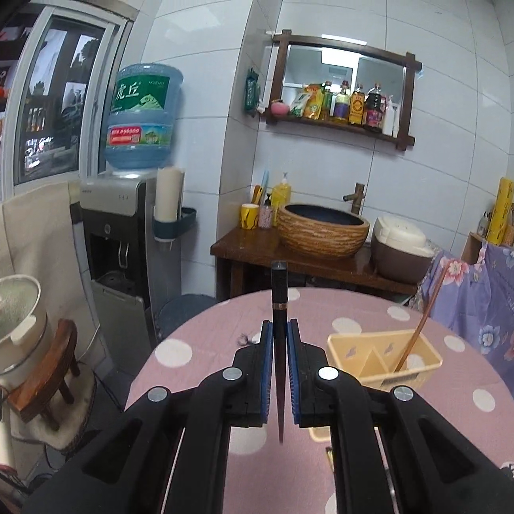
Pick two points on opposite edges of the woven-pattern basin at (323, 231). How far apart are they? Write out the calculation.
Physical span: about 35.0 cm
Edges: (276, 222), (363, 241)
Span in the image = sqrt((363 - 276)^2 + (241 - 222)^2) = 89 px
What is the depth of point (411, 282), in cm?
81.0
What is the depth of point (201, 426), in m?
0.050
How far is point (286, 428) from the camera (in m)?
0.297
